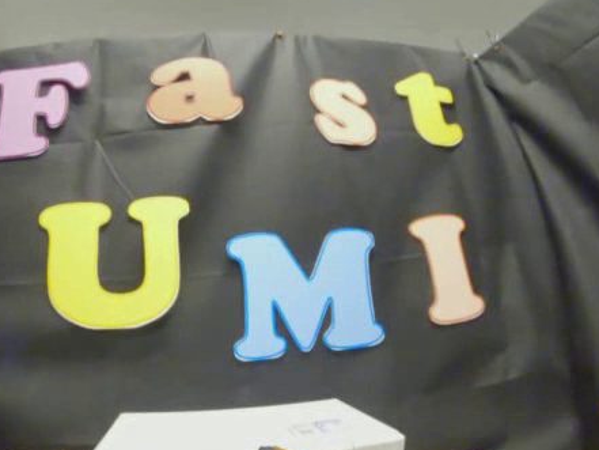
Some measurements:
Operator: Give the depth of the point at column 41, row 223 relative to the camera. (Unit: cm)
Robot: Its depth is about 86.5 centimeters.
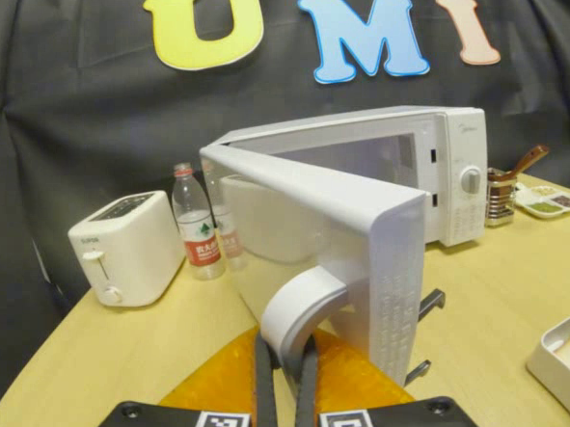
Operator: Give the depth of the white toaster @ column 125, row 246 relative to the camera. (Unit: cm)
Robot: Its depth is about 45.4 centimeters.
